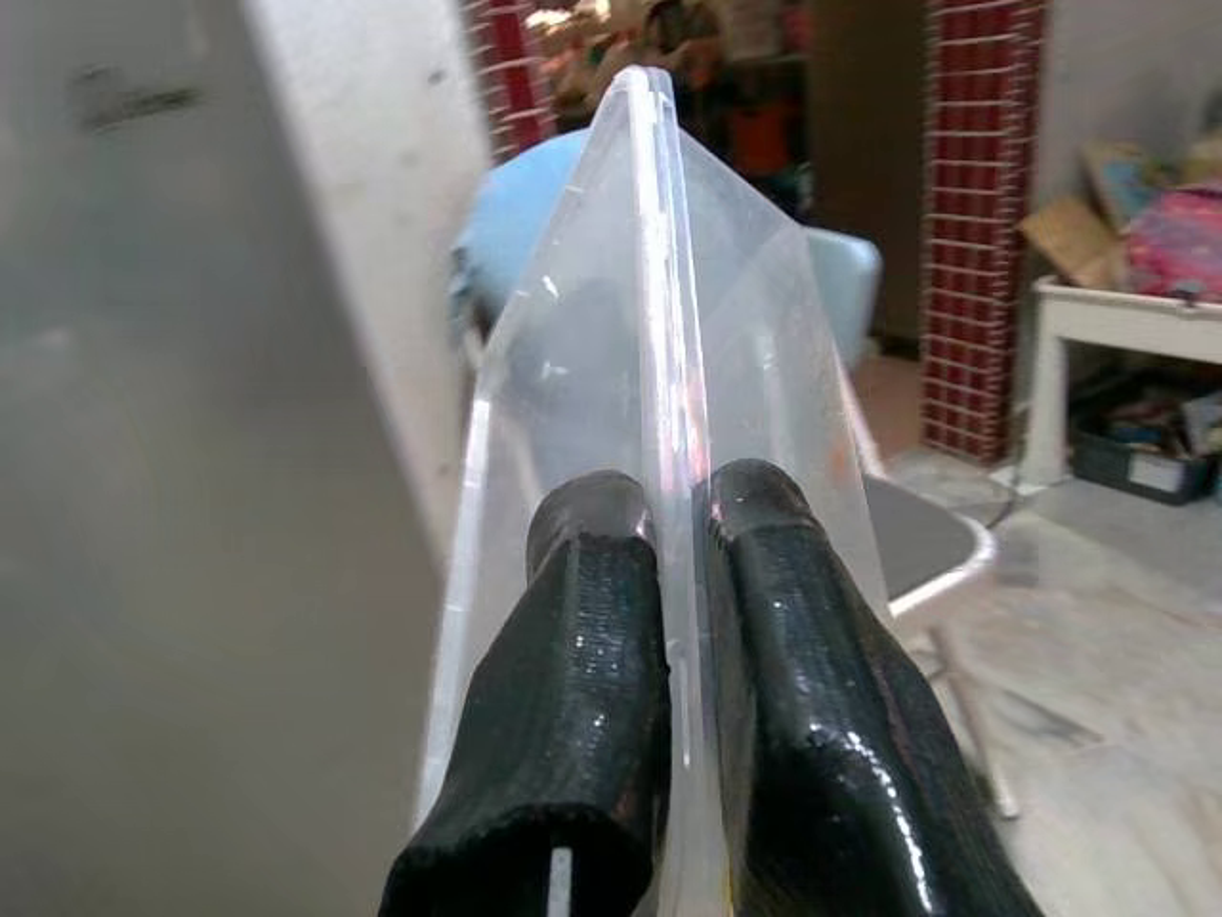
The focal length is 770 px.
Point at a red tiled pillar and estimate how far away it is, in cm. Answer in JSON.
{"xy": [516, 94], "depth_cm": 86.1}
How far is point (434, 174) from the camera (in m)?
0.863
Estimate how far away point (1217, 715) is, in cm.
98.9
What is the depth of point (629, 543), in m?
0.075
